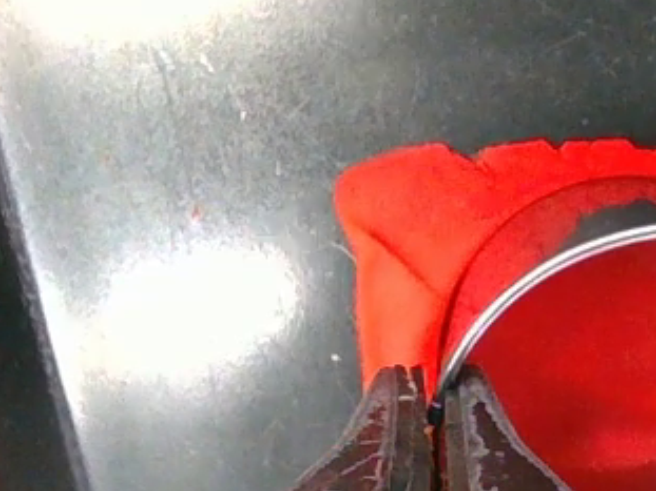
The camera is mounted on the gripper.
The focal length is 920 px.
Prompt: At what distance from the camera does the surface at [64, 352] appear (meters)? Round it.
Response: ~0.17 m.

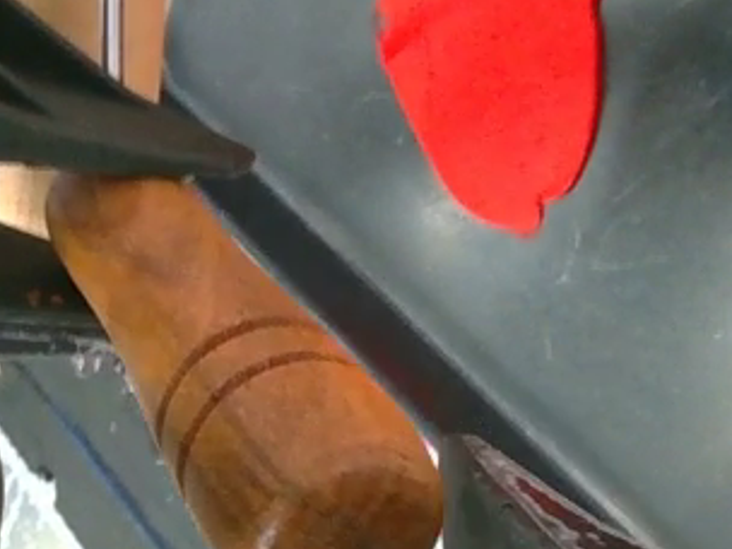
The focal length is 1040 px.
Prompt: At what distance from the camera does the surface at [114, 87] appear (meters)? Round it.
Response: ~0.19 m.

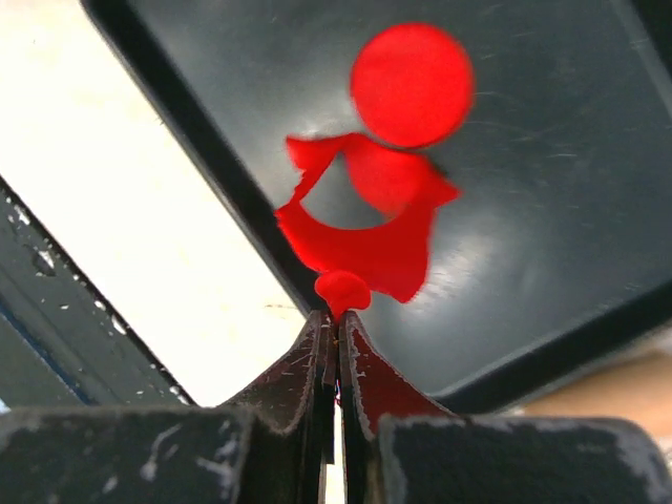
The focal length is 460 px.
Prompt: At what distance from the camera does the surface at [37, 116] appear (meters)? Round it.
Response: ~0.28 m.

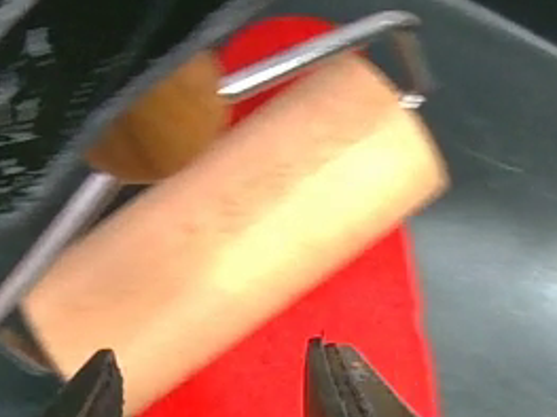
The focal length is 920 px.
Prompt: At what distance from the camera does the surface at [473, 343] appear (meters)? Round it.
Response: ~0.24 m.

